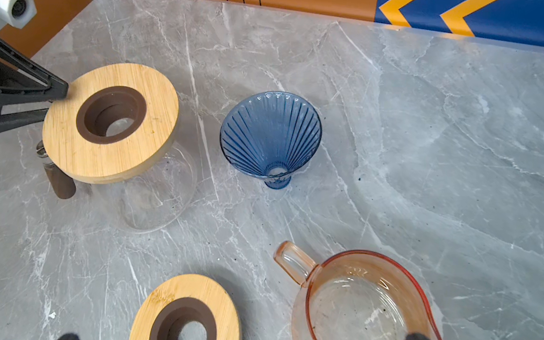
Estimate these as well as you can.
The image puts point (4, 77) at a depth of 10.6 inches.
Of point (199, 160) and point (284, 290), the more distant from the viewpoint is point (199, 160).
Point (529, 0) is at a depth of 16.0 inches.
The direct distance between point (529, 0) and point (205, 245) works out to 18.6 inches.
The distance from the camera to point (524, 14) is 16.5 inches.
